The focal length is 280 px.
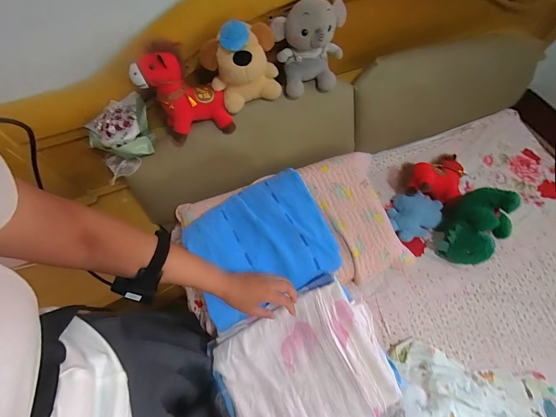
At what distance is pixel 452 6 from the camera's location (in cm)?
94.5

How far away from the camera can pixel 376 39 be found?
96.5cm

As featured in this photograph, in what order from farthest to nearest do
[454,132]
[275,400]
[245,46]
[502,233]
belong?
[454,132] > [502,233] > [245,46] > [275,400]

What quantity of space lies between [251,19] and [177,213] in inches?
22.61

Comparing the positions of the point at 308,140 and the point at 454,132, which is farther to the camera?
the point at 454,132

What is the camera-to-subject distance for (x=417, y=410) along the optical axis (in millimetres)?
669

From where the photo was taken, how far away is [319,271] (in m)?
0.69

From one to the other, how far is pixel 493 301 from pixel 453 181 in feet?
1.39

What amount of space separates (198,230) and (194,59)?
450 millimetres

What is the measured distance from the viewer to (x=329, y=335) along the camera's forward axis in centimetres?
60.1

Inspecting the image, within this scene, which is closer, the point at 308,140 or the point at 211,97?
the point at 211,97

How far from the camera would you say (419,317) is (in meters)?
0.89

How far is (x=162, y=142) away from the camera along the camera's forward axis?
2.886 feet

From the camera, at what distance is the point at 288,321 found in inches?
25.00

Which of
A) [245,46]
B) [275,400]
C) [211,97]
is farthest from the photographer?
[211,97]

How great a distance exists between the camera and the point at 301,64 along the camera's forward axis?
0.81 meters

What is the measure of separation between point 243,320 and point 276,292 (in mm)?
188

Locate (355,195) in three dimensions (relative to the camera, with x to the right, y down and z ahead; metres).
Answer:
(0.239, -0.040, 0.872)

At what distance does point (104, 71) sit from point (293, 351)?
0.84 meters

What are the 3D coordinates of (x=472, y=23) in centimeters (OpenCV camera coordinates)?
(71.3, -68.0, 103.5)

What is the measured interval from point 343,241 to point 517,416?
637 mm

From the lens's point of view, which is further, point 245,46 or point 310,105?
point 310,105

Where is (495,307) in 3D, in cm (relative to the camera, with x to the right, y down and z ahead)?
(69.1, 31.6, 89.8)
